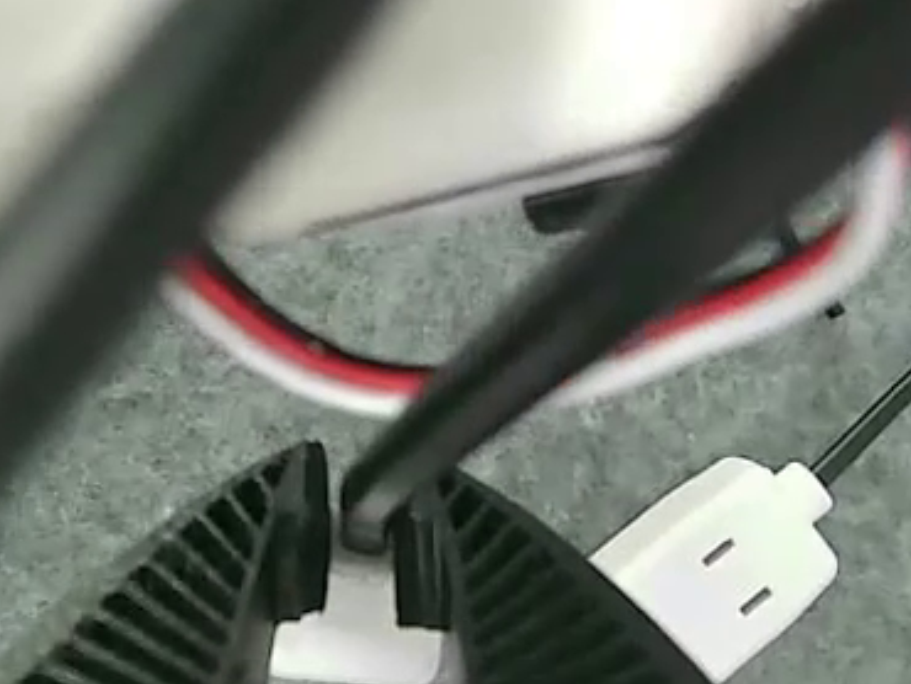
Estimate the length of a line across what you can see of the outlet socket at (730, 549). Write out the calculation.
True size ≈ 3.3 cm
Opposite edges: (678, 487), (792, 622)
Apparent size = sqrt((792 - 678)^2 + (622 - 487)^2) = 177 px
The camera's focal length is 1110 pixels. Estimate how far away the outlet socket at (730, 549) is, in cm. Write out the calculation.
Depth = focal length * true size / apparent size = 1110 * 3.3 / 177 = 20.7 cm
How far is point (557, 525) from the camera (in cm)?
22.9
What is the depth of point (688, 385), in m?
0.233
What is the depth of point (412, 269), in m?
0.230
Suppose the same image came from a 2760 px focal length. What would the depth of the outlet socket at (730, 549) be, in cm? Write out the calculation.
Depth = focal length * true size / apparent size = 2760 * 3.3 / 177 = 51.5 cm
